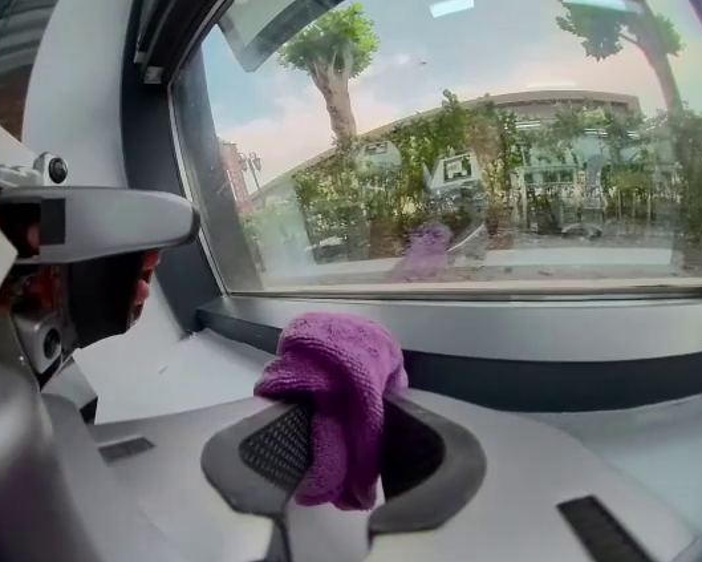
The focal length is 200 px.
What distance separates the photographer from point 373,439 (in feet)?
0.243

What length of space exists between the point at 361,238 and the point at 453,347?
0.144 m

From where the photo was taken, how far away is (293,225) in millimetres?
262

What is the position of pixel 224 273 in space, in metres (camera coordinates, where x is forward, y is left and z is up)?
(0.436, 0.302, 0.019)

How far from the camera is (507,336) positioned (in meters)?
0.100

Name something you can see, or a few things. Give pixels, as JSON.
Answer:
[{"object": "frame rail", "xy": [560, 368]}]

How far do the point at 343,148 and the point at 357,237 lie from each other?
9.5cm

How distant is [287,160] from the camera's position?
0.225m

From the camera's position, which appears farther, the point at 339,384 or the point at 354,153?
the point at 354,153

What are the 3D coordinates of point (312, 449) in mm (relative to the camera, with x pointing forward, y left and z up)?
(79, 19, -82)

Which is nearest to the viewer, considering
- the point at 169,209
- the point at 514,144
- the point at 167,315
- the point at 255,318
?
the point at 169,209

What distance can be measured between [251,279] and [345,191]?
268 millimetres

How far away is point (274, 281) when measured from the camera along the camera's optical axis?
32.8 cm

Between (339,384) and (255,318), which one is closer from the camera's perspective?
(339,384)

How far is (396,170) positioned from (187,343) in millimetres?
454

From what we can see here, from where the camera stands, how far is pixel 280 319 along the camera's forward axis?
21.1cm

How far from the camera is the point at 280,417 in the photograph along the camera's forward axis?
0.065 m

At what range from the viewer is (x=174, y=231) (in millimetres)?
74
